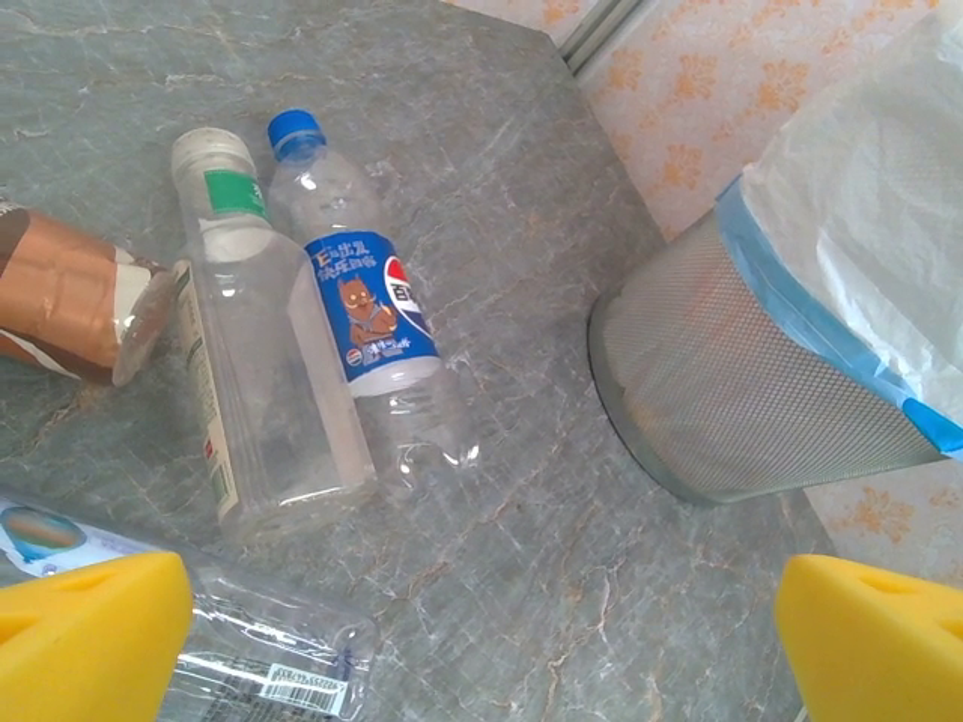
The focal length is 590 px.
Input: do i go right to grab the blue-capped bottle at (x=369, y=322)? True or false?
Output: false
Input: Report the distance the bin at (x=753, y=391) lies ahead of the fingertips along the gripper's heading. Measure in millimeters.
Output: Still 261 millimeters.
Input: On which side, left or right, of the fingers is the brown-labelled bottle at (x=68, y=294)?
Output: Looks like left.
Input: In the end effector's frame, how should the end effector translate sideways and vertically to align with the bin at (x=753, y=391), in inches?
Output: In the tool frame, pointing the fingers straight at the bin at (x=753, y=391) calls for a shift of 6.7 inches to the right and 4.2 inches down.
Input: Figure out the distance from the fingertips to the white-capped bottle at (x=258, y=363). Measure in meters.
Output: 0.181 meters, roughly.
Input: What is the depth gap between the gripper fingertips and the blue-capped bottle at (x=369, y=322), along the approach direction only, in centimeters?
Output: The blue-capped bottle at (x=369, y=322) is 20.5 centimeters ahead.
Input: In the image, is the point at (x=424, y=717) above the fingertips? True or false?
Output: False.
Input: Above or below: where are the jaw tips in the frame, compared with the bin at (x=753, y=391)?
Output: The jaw tips appear below the bin at (x=753, y=391) in the frame.
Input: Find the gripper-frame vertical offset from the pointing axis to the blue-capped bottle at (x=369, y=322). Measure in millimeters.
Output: The up/down offset of the blue-capped bottle at (x=369, y=322) from the tool axis, in the gripper's frame, is 39 millimeters down.
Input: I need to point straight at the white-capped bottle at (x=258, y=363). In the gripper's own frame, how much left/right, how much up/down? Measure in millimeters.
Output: The in-plane displacement from the gripper axis to the white-capped bottle at (x=258, y=363) amounts to 94 millimeters to the left and 36 millimeters down.
